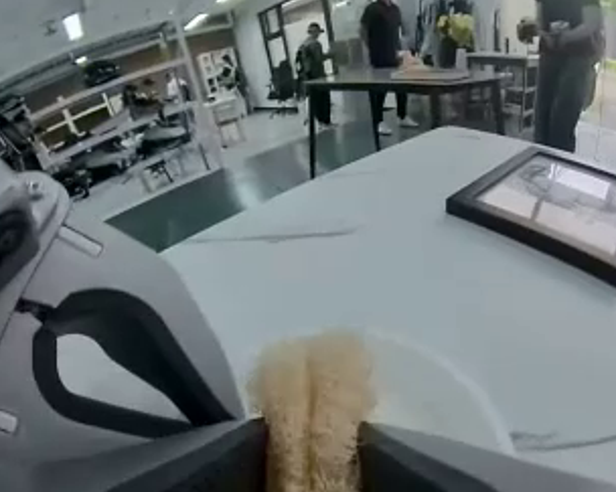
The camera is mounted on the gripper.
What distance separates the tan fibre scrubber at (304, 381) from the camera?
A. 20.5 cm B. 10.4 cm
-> B.
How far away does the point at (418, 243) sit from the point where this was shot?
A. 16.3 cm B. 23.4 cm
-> B.
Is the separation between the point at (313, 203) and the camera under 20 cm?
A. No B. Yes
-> A.
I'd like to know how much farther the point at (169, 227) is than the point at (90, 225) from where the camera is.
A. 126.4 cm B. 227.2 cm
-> B.
